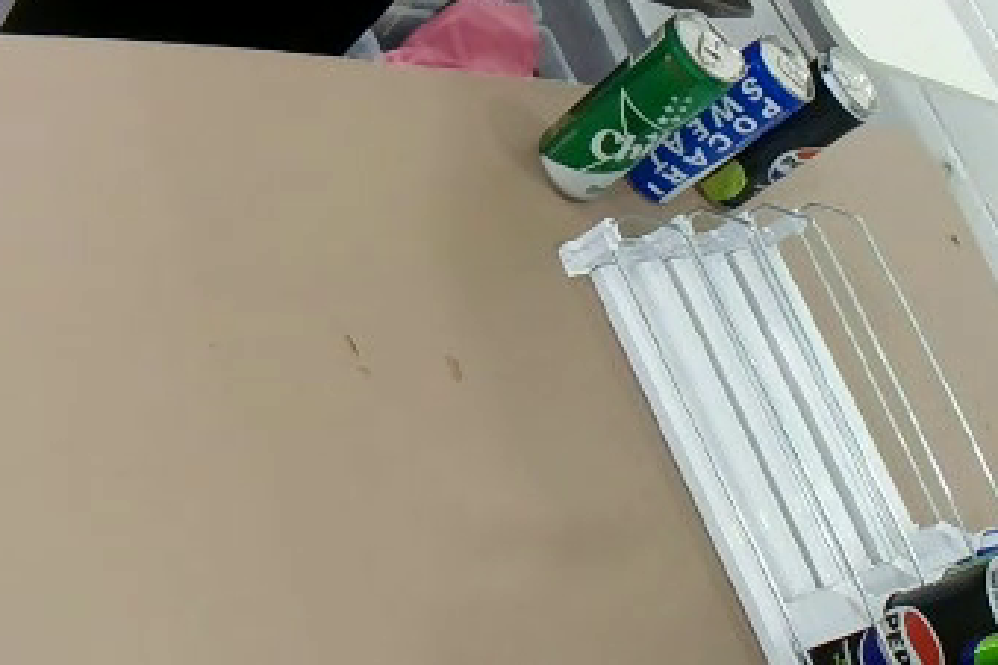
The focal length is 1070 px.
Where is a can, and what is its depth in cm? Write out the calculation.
Pixel: (687, 66)
Edge pixels: (608, 77), (661, 136)
Size in the image = √((661 - 608)² + (136 - 77)²) = 79 px
Physical size ≈ 4.5 cm
Distance from the camera = focal length × physical size / size in the image = 1070 × 4.5 / 79 = 60.9 cm
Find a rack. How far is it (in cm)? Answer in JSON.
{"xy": [784, 360], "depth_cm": 72.8}
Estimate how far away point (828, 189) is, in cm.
91.4
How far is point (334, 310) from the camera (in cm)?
47.6
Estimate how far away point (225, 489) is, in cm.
39.8
